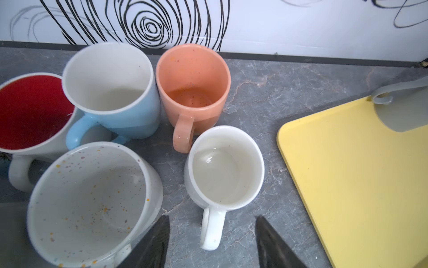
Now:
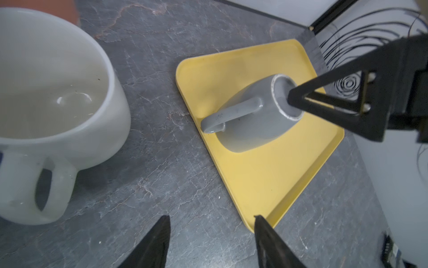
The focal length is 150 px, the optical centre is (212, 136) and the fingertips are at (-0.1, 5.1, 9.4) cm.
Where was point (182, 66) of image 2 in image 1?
[282, 129]
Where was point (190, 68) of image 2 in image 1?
[288, 129]
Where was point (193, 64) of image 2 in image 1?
[290, 126]
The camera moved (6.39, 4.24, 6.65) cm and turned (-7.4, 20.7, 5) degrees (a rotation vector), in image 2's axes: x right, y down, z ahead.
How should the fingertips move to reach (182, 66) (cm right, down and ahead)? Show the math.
In image 1: (282, 129)
Lens distortion: small, but non-square pixels can throw off triangulation
Estimated depth ≈ 22.0 cm
Right of the camera ≈ -4.5 cm
Down from the camera ≈ -9.6 cm
Offset = (right, down, depth) - fingertips = (-4.5, -9.6, 22.0) - (-0.1, 5.1, 9.4) = (-4.4, -14.7, 12.6) cm
Between the fingers? no
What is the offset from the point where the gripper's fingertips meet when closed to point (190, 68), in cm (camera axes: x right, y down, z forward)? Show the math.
In image 1: (288, 129)
Lens distortion: small, but non-square pixels can throw off triangulation
Estimated depth ≈ 23.6 cm
Right of the camera ≈ -3.4 cm
Down from the camera ≈ -10.0 cm
Offset = (right, down, depth) - fingertips = (-3.4, -10.0, 23.6) - (-0.1, 5.1, 9.4) = (-3.3, -15.1, 14.2) cm
Between the fingers? no
